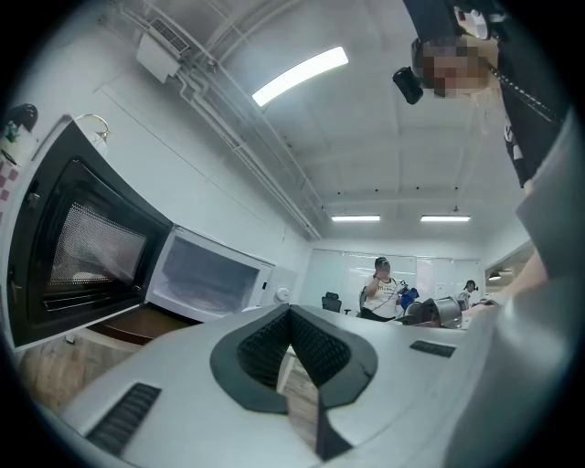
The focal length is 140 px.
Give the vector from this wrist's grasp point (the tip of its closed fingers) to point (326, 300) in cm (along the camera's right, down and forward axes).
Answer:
(77.9, 149.1, 288.2)

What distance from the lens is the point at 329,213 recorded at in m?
4.366

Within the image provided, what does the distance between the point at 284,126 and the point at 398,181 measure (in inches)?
115.17

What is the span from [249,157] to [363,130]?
7.469ft

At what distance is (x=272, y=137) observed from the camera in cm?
255.0

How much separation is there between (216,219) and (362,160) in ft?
10.917

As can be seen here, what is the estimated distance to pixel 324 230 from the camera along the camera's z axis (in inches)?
190.61

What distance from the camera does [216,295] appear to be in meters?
0.545

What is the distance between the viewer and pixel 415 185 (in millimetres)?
2700

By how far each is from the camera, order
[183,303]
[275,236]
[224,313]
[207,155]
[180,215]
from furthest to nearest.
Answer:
[275,236]
[207,155]
[180,215]
[224,313]
[183,303]

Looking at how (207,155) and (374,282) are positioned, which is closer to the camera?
(374,282)

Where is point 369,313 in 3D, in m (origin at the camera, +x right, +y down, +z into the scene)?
(0.859, 0.895, 1.304)

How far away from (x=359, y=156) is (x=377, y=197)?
1.258m

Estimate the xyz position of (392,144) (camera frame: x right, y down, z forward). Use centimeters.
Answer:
(194.3, -174.9, 206.9)

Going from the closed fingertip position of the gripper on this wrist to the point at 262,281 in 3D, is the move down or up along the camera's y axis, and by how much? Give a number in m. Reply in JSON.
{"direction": "down", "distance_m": 0.102}

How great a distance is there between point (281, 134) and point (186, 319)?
3.441 m

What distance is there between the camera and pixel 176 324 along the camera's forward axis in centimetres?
25.8

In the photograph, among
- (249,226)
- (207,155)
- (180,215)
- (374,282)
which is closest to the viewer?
(374,282)

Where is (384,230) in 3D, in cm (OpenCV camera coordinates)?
(284.1, -10.7, 384.0)

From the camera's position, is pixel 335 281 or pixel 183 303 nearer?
pixel 183 303

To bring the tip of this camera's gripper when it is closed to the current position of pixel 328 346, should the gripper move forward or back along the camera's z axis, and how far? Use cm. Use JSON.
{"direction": "back", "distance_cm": 5.0}

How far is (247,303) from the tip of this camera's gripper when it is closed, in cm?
37.4

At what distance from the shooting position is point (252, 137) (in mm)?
2438

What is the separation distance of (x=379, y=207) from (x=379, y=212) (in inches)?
9.81

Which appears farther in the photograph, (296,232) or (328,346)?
(296,232)

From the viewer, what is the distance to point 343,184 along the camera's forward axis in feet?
11.465

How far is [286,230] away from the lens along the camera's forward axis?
395.9 centimetres
